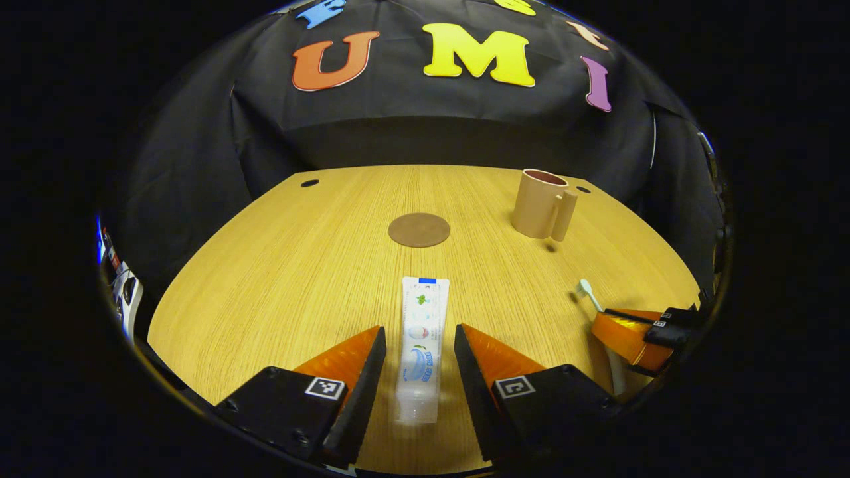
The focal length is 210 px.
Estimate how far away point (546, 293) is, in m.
0.203
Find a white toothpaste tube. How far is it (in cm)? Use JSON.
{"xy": [422, 345], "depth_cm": 14.0}
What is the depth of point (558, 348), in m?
0.145
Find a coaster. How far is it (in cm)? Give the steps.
Location: (418, 229)
Opposite edges: (388, 230), (449, 230)
Size in pixels = 449 − 388 = 61 px
Actual size ≈ 8.7 cm
Depth = focal length × actual size / size in pixels = 210 × 8.7 / 61 = 30.0 cm
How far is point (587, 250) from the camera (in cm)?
25.9
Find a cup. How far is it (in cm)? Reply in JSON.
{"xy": [541, 202], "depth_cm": 25.5}
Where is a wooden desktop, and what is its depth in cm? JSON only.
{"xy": [279, 265], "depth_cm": 23.3}
